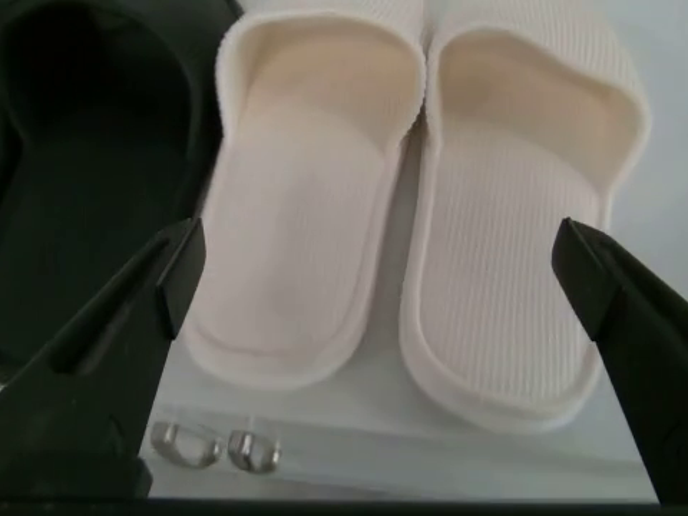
(1) Tell me the distance between the camera and the point at column 617, row 135.
A. 33.1 centimetres
B. 91.6 centimetres
C. 55.1 centimetres
D. 19.9 centimetres
Solution: D. 19.9 centimetres
(2) Depth to the point at column 535, row 102, please.
A. 21.0 centimetres
B. 36.5 centimetres
C. 12.1 centimetres
Solution: A. 21.0 centimetres
(3) What's the distance from my viewpoint to the point at column 578, row 49?
A. 35.8 centimetres
B. 20.1 centimetres
Solution: B. 20.1 centimetres
(4) Compute the depth of the point at column 515, row 181 in camera coordinates.
A. 11.1 centimetres
B. 20.0 centimetres
Solution: B. 20.0 centimetres
(5) farther from camera: the point at column 658, row 102 or the point at column 437, row 492?
A. the point at column 437, row 492
B. the point at column 658, row 102
Solution: B. the point at column 658, row 102
